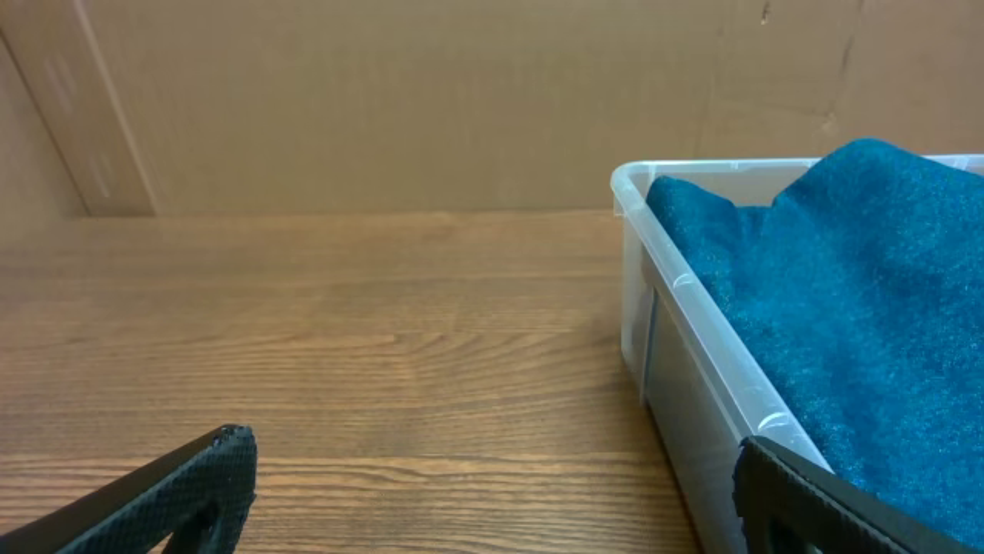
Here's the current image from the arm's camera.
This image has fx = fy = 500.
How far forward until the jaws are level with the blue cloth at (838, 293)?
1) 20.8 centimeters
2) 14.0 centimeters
2

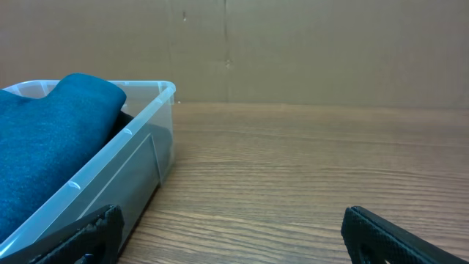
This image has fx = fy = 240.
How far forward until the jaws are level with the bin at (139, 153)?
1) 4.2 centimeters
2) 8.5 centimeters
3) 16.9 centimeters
3

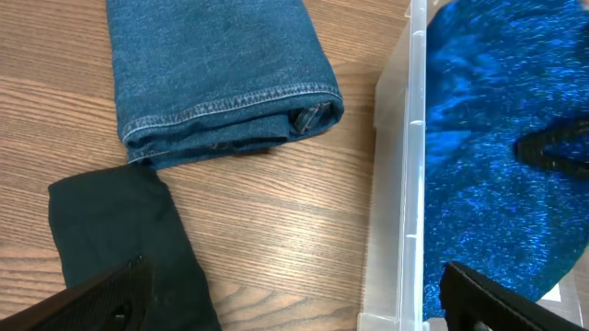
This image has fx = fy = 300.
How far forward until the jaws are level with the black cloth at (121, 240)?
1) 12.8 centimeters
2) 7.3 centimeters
1

